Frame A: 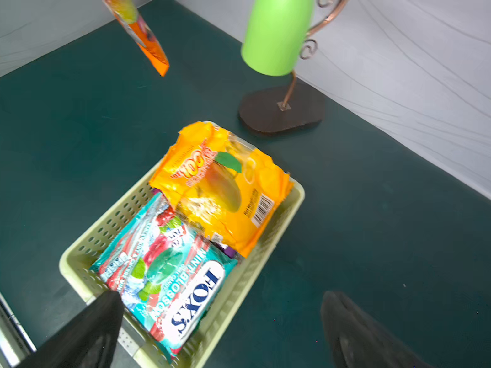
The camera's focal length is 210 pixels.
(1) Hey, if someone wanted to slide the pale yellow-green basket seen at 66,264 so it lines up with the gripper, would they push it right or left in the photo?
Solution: Right.
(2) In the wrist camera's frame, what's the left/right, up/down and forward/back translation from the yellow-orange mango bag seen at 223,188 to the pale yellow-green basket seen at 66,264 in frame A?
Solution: 197mm left, then 88mm down, then 19mm back.
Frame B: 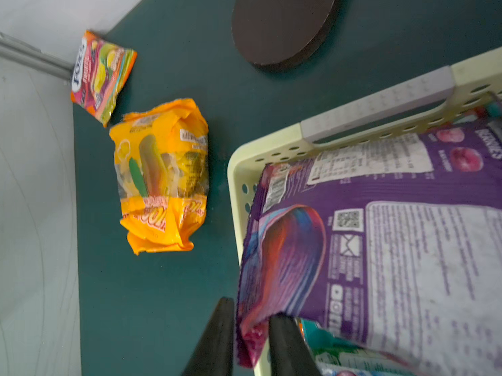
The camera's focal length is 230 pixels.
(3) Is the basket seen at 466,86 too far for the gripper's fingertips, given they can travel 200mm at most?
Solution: Nope.
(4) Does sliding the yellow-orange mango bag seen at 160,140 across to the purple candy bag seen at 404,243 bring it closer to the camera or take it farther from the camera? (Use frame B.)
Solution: Closer.
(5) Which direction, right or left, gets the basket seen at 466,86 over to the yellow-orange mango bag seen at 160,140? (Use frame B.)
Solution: Left.
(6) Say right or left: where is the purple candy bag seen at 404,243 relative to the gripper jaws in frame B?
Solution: Right.
